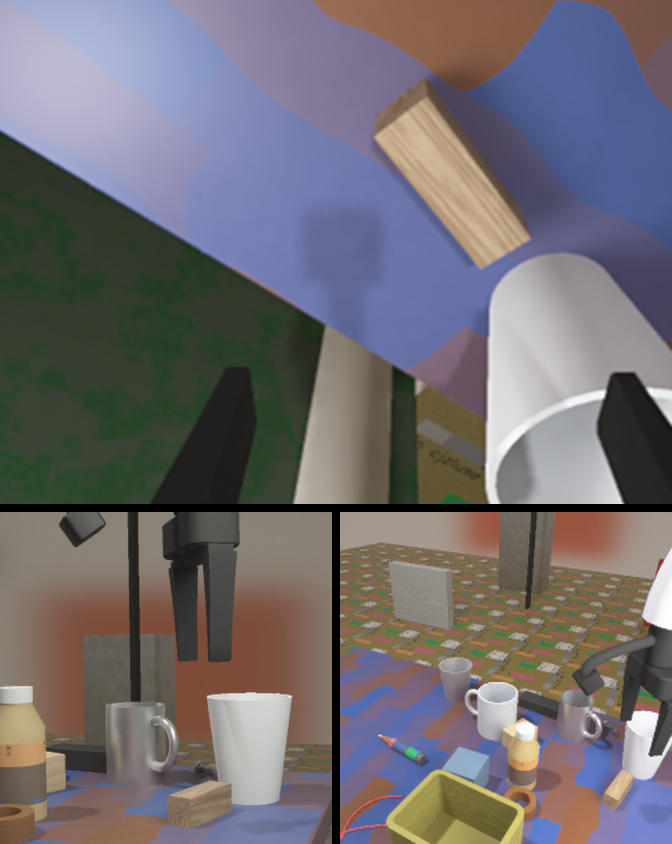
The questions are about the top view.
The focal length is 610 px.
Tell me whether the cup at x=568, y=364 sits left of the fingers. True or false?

false

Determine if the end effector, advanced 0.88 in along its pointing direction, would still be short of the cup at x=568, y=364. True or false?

true

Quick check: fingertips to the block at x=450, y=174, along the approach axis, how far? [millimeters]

about 112 mm

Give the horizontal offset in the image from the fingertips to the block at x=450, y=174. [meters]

right 0.014 m

